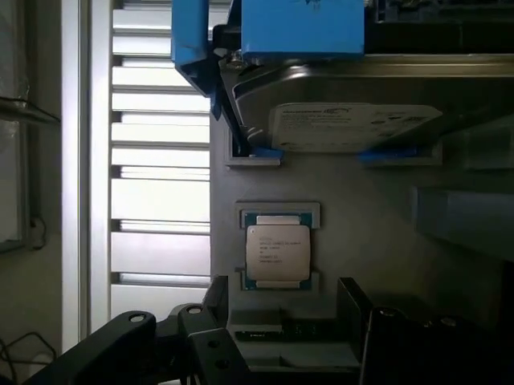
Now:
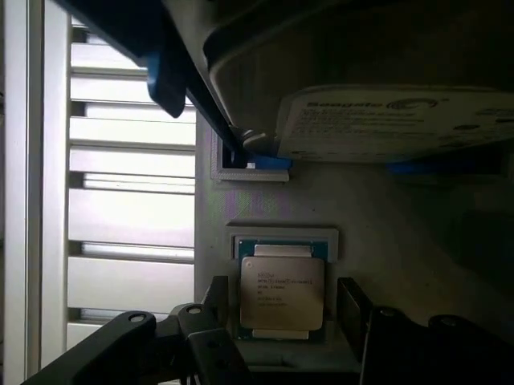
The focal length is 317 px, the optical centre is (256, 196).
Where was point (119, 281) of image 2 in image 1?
[151, 251]
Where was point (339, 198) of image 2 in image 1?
[320, 179]
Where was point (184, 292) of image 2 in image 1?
[202, 258]
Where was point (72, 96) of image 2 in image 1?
[113, 107]
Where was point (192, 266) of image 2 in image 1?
[208, 237]
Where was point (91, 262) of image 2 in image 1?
[129, 236]
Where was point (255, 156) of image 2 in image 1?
[256, 148]
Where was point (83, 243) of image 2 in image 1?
[121, 221]
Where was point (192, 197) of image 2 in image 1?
[207, 183]
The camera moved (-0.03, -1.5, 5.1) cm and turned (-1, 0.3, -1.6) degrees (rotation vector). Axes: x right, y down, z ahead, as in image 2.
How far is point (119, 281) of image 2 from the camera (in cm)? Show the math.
In image 1: (151, 251)
Lens distortion: small
Without the rotation = (151, 251) rotated by (1, -0.3, 1.6) degrees = (148, 242)
Shift in y = 242 - 281 = -39 px
Pixels from centre = 242 - 196 = 46 px
Depth = (focal length * move down - pixels from centre * move ahead) / shift = (317 * (-1.5) - 46 * 5.1) / (-39) = (-475.5 - 234.6) / (-39) = -710.1 / (-39) = 18.2 cm
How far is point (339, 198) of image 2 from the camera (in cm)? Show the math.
In image 1: (320, 179)
Lens distortion: small
Without the rotation = (320, 179) rotated by (1, -0.3, 1.6) degrees = (319, 175)
Shift in y = 175 - 198 = -23 px
Pixels from centre = 175 - 196 = -21 px
Depth = (focal length * move down - pixels from centre * move ahead) / shift = (317 * (-1.5) - (-21) * 5.1) / (-23) = (-475.5 - (-107.1)) / (-23) = -368.4 / (-23) = 16.0 cm
